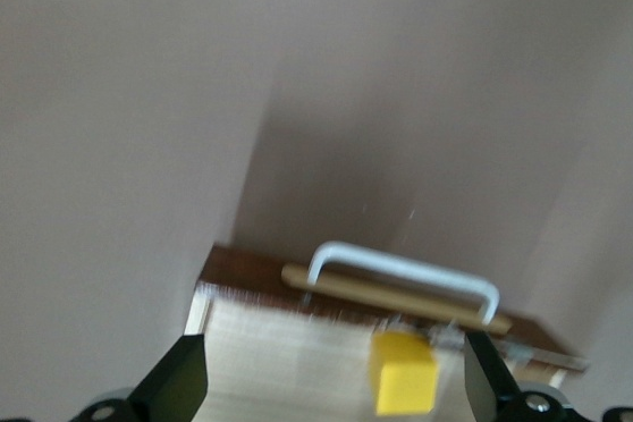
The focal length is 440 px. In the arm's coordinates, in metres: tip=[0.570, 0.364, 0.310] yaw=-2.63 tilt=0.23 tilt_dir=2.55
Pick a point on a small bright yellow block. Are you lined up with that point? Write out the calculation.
Small bright yellow block: pixel (402, 363)
Where the gripper would land: (320, 145)
Offset right in the image: about 0.057 m
Offset up in the image: about -0.149 m
Image right, in the arm's axes = (cos(yaw), sin(yaw)) = (cos(-2.63), sin(-2.63)) = (-0.872, -0.490)
Image up, in the arm's axes = (-sin(yaw), cos(yaw)) = (0.490, -0.872)
Move = offset right * image right + offset up * image up = 0.057 * (-0.872, -0.490) + (-0.149) * (0.490, -0.872) = (-0.123, 0.102) m
Target = tip + move = (0.570, 0.364) + (-0.123, 0.102) = (0.447, 0.466) m
Length of the move = sqrt((-0.123)^2 + 0.102^2) = 0.160 m
Lined up (within 0.02 m)? 0.160 >= 0.02, so no
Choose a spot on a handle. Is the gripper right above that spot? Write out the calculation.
Handle: pixel (383, 263)
Where the gripper would land: (320, 145)
Offset right in the image: about 0.045 m
Offset up in the image: about -0.064 m
Image right, in the arm's axes = (cos(yaw), sin(yaw)) = (cos(-2.63), sin(-2.63)) = (-0.872, -0.490)
Image up, in the arm's axes = (-sin(yaw), cos(yaw)) = (0.490, -0.872)
Move = offset right * image right + offset up * image up = 0.045 * (-0.872, -0.490) + (-0.064) * (0.490, -0.872) = (-0.071, 0.034) m
Target = tip + move = (0.570, 0.364) + (-0.071, 0.034) = (0.499, 0.398) m
Length of the move = sqrt((-0.071)^2 + 0.034^2) = 0.079 m
Lined up (within 0.02 m)? 0.079 >= 0.02, so no
